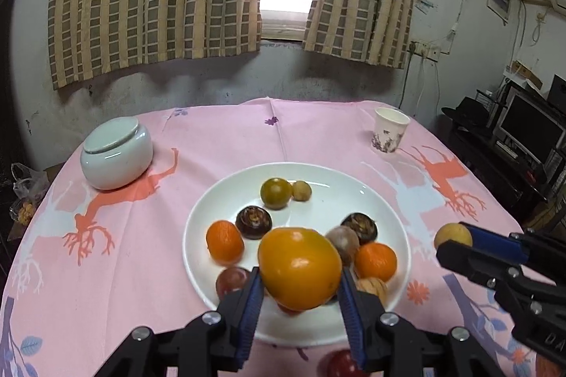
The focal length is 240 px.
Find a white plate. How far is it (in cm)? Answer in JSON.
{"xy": [338, 196], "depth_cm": 34.3}
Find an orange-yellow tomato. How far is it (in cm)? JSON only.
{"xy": [300, 265], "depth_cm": 9.7}
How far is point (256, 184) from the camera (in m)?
0.329
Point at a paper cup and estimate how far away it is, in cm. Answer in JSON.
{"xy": [390, 124], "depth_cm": 40.7}
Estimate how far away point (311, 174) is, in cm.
35.2
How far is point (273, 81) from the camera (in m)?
0.922
